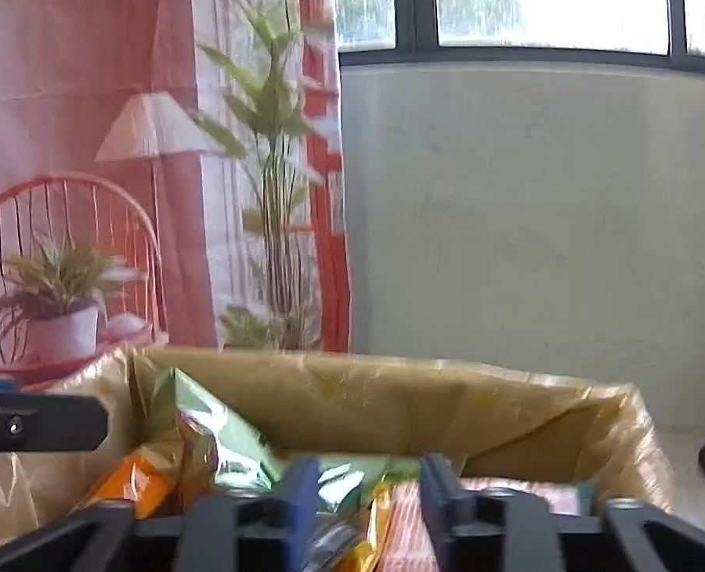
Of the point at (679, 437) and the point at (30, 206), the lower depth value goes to the point at (30, 206).
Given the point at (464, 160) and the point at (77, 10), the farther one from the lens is the point at (464, 160).
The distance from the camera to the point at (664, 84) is 1.41 m.
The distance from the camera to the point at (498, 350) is 1.76 m.
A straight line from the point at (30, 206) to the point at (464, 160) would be 1.16 m long.
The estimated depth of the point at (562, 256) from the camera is 1.62 m.
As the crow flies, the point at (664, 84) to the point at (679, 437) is 1.08 m.
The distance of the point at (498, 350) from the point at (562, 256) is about 0.36 m.
